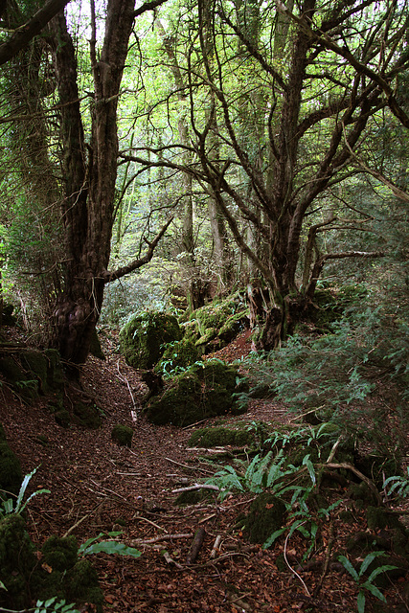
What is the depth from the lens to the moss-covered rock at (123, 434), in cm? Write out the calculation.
Opposite edges: (111, 433), (132, 437)
True size across the view: about 28.0 cm
Size in the image = sqrt((132 - 111)^2 + (437 - 433)^2) = 21 px
Focal length: about 400 px
Distance from the camera = focal length * true size / size in the image = 400 * 28.0 / 21 = 533.3 cm
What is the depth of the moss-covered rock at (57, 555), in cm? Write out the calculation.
Opposite edges: (41, 551), (77, 551)
True size across the view: about 18.1 cm
Size in the image = 77 - 41 = 36 px
Distance from the camera = focal length * true size / size in the image = 400 * 18.1 / 36 = 201.1 cm
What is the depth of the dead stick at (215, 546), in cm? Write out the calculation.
Opposite edges: (220, 534), (211, 558)
True size across the view: about 18.3 cm
Size in the image = sqrt((220 - 211)^2 + (558 - 534)^2) = 26 px
Distance from the camera = focal length * true size / size in the image = 400 * 18.3 / 26 = 281.5 cm
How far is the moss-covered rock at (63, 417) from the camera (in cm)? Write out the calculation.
Opposite edges: (63, 408), (63, 427)
True size across the view: about 22.6 cm
Size in the image = 427 - 408 = 19 px
Distance from the camera = focal length * true size / size in the image = 400 * 22.6 / 19 = 475.8 cm
